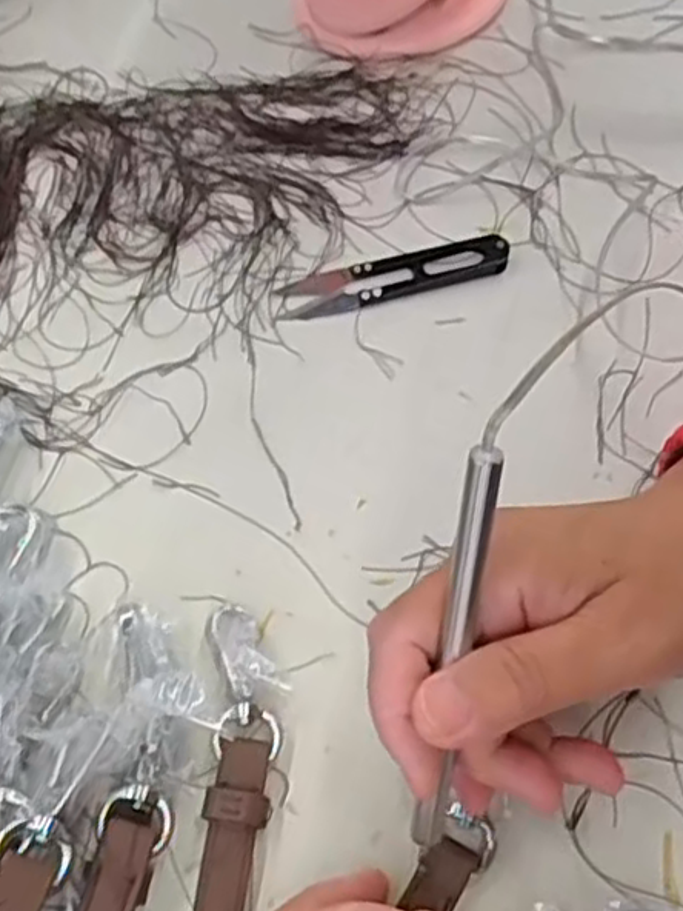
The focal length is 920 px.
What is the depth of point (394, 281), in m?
0.40
